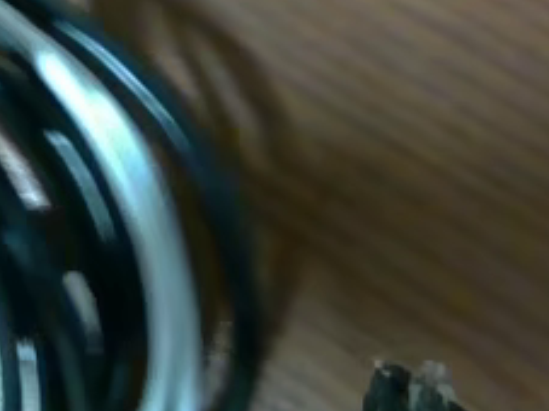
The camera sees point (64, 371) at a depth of 0.107m.
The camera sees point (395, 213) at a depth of 0.133m.
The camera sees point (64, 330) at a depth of 0.106m.
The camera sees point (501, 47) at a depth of 0.131m.
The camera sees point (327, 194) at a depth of 0.132m.
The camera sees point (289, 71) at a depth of 0.131m.
